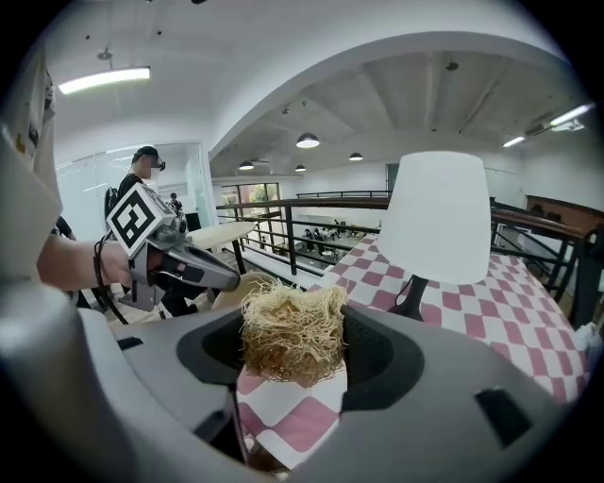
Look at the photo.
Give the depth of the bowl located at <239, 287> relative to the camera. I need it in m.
Maybe 0.207 m.

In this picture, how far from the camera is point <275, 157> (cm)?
I'd say 559.3 cm.

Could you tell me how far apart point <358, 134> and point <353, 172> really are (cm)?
The distance is about 171.8 cm.

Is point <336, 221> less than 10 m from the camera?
Yes.

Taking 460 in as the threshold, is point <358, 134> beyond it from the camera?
No.

